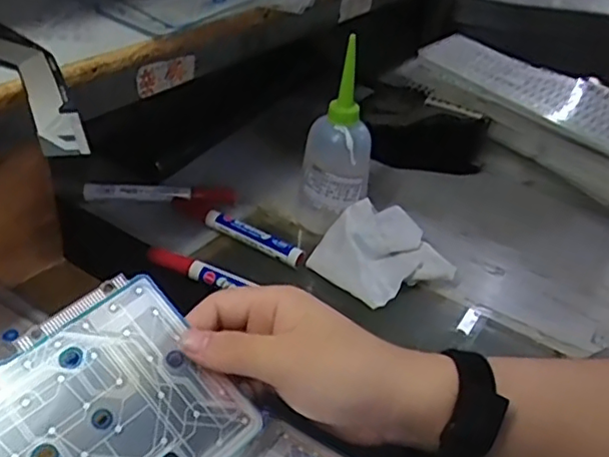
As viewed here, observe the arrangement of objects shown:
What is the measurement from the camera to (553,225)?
64.6cm

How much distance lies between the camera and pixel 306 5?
0.460 metres

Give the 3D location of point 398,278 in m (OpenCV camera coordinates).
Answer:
(0.081, 0.043, 0.530)

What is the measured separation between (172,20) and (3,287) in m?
0.232

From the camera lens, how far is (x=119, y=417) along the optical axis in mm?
309

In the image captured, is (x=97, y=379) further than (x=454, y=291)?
No

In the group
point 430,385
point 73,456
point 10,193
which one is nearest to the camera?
point 73,456

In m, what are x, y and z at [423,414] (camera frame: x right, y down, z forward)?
(0.063, 0.098, 0.325)

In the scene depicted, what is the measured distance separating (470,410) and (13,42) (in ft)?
1.046

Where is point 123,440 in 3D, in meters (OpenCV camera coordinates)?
(-0.090, 0.105, 0.305)

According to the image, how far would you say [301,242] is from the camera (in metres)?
0.586

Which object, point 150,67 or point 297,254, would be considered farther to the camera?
point 297,254

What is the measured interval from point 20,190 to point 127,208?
0.473ft

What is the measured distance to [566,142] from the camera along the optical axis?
62.7cm

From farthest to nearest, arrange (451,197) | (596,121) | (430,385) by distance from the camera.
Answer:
(451,197) > (596,121) > (430,385)

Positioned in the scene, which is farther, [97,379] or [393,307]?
[393,307]

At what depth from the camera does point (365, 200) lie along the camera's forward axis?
1.882ft

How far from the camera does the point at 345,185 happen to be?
0.555m

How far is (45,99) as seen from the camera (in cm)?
31.0

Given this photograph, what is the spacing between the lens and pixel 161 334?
334 millimetres

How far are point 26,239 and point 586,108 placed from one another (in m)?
0.563

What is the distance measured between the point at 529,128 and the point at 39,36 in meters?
0.487

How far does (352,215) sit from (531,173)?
0.830 feet
